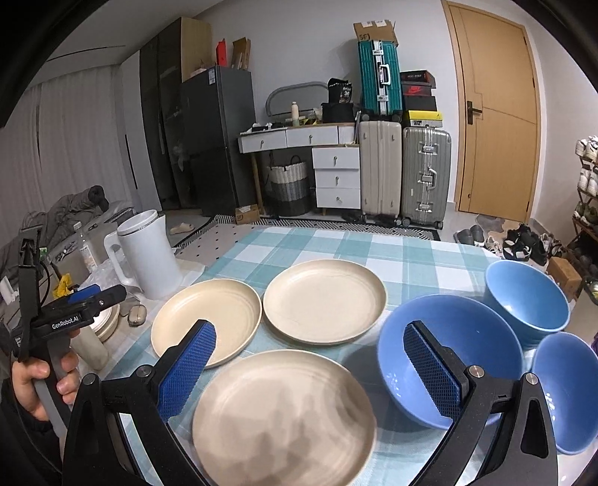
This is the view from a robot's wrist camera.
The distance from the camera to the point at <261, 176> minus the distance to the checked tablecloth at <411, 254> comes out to 68 in.
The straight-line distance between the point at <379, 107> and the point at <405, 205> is 33 in.
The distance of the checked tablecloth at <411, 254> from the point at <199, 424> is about 22 in.
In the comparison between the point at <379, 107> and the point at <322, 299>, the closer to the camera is the point at <322, 299>.
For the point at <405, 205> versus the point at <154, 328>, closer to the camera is the point at <154, 328>.
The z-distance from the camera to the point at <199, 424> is 8 in.
